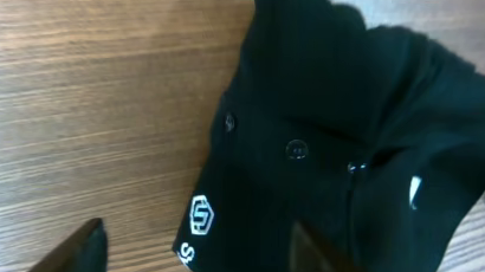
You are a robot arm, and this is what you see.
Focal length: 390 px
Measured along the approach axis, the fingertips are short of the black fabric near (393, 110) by 0.115 m.
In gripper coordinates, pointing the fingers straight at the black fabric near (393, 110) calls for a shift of 0.105 m right and 0.024 m down.
